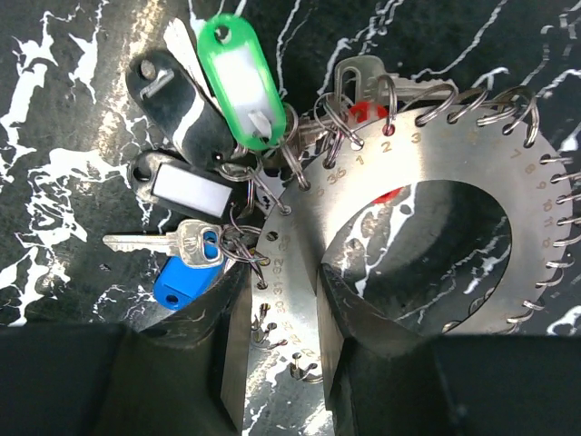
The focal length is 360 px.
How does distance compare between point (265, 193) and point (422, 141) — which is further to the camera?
point (265, 193)

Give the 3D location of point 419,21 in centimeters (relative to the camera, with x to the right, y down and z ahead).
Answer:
(4.8, -7.5, 13.2)

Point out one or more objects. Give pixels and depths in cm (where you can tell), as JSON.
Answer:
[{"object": "keyring", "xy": [426, 154]}, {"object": "blue tag", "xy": [182, 281], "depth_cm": 16.9}, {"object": "keys", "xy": [151, 242], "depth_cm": 15.8}, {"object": "green tag", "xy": [244, 80], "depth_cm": 11.8}]

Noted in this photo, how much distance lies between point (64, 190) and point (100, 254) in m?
0.033

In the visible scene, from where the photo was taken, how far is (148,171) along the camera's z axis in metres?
0.143

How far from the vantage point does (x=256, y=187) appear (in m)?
0.147

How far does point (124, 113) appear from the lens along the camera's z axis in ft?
0.437

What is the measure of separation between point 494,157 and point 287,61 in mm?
84

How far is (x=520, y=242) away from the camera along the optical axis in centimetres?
14.9

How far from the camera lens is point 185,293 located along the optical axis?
17.2 centimetres

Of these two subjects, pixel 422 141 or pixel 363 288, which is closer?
pixel 422 141

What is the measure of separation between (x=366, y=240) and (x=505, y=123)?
0.079 metres

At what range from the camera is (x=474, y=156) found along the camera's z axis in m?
0.127

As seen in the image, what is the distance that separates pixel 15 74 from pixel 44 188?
0.043 metres

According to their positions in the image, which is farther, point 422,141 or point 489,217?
point 489,217

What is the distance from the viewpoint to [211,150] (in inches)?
5.47

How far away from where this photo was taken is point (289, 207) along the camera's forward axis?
129mm

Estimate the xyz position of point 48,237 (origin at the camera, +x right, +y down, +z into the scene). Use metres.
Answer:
(-0.106, 0.007, 0.153)
